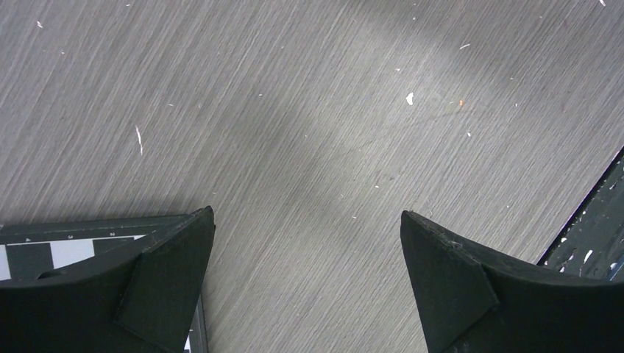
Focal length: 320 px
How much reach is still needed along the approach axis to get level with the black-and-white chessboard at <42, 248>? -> That'd be 4.4cm.
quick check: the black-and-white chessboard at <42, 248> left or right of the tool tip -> Left, as far as I can tell.
